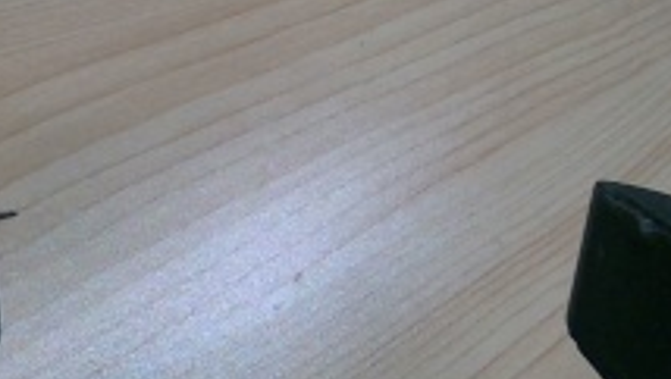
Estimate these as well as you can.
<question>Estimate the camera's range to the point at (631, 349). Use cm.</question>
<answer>Roughly 9.3cm.</answer>
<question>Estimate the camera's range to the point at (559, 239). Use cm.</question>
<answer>Roughly 18.7cm.</answer>
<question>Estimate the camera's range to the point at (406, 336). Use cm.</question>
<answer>Roughly 15.3cm.</answer>
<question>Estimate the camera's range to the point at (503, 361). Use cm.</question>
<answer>Roughly 15.8cm.</answer>
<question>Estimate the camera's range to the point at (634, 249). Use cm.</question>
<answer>Roughly 9.2cm.</answer>
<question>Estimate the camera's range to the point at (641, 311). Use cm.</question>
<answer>Roughly 9.1cm.</answer>
